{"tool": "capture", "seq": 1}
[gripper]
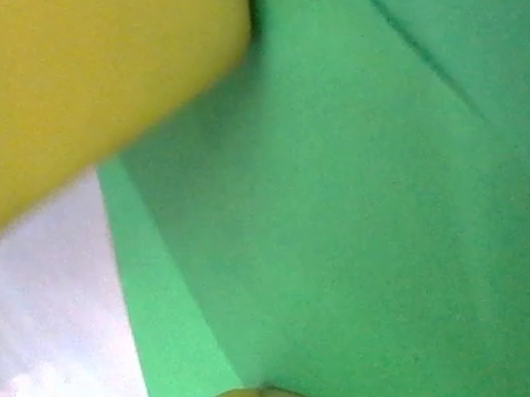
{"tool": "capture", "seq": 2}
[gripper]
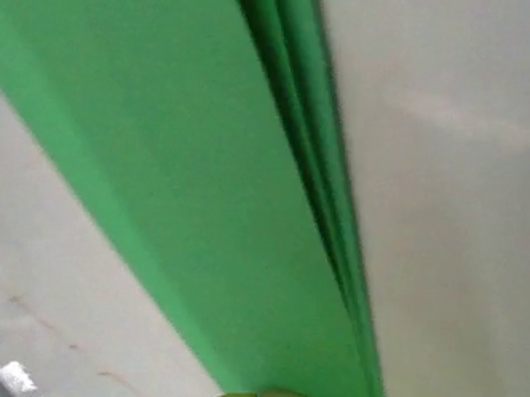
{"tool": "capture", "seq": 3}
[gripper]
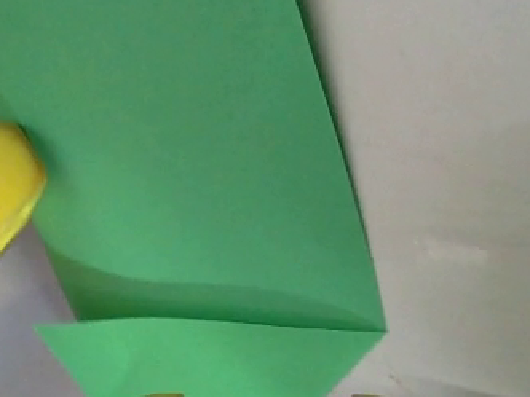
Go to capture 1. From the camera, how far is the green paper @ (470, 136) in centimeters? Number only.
5.5
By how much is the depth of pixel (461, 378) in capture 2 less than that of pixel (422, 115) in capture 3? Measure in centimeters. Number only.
2.9
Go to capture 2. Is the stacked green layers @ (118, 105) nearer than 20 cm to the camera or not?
Yes.
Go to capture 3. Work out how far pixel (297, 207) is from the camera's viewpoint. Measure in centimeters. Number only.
11.2
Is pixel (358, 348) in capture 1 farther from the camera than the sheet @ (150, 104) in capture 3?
No.
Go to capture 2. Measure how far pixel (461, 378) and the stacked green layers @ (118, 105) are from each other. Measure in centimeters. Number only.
5.8
